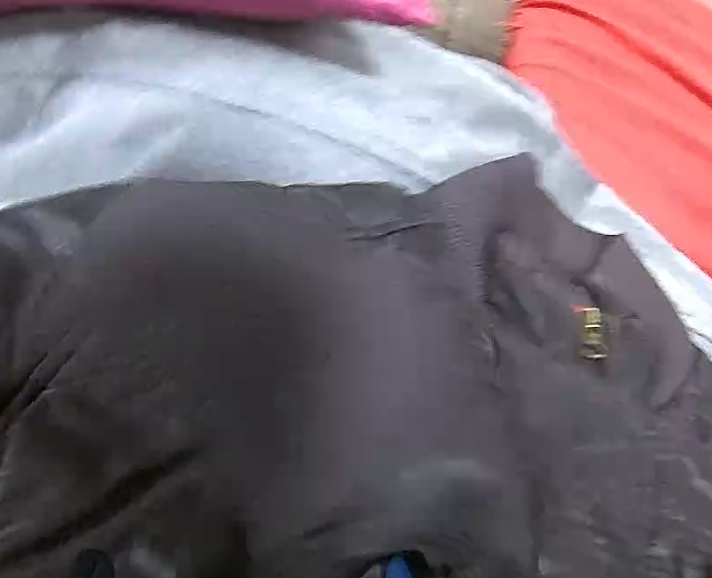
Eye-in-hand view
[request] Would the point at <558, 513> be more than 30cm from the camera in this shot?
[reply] no
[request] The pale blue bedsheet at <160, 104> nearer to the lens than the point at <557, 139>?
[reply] yes
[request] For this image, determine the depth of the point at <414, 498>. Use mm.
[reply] 127mm
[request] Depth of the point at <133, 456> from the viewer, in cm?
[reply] 11.9cm
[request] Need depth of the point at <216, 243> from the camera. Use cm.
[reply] 16.8cm
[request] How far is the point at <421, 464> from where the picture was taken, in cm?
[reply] 13.3cm
